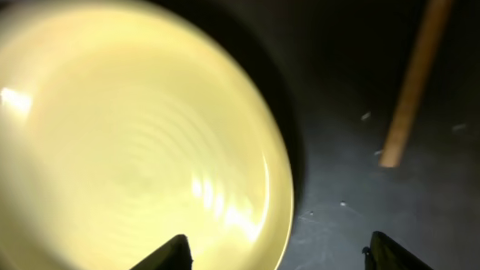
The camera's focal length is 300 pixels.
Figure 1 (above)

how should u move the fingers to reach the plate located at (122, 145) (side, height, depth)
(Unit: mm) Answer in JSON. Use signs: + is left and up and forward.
{"left_mm": 84, "up_mm": 7, "forward_mm": 77}
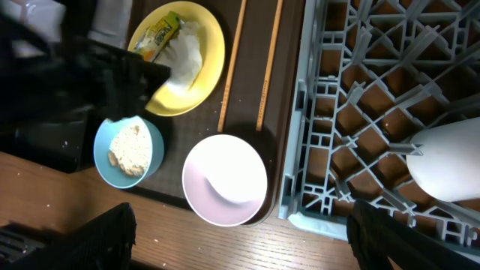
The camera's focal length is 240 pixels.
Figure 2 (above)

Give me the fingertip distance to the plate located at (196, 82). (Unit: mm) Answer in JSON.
{"value_mm": 323}
